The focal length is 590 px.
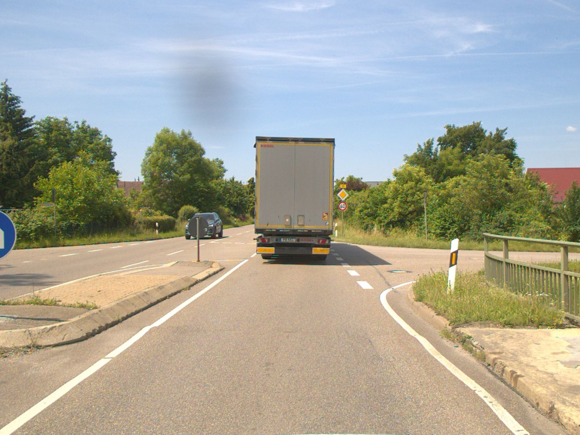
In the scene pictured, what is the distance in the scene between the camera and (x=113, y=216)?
3978cm

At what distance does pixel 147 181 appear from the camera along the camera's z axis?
6844cm

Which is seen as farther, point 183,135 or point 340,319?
point 183,135

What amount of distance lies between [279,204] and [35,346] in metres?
12.2

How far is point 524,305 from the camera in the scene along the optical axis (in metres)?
7.93

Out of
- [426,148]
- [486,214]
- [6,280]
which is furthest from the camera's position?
[426,148]

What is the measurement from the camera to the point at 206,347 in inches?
272

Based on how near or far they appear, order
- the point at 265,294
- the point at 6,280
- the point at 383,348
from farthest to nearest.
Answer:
the point at 6,280, the point at 265,294, the point at 383,348

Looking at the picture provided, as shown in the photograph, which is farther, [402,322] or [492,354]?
[402,322]

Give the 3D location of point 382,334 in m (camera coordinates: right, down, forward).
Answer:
(1.21, 1.45, 7.70)

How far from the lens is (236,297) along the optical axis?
37.2ft

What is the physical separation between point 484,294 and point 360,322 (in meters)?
2.06

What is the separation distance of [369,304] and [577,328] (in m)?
3.98

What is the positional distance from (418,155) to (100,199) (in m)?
49.1

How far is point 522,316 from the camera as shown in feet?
24.3

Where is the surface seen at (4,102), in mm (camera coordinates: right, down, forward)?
(-30448, -11774, 65066)

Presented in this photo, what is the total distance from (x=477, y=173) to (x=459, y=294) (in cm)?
2783

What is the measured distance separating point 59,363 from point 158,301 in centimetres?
414

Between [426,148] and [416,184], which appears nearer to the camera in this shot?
[416,184]

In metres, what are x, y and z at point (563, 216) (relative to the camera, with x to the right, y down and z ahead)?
(14.51, -0.06, 30.86)

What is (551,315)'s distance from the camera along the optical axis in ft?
24.0

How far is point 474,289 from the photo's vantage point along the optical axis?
9.75 meters

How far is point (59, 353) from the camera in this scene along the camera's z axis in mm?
6628
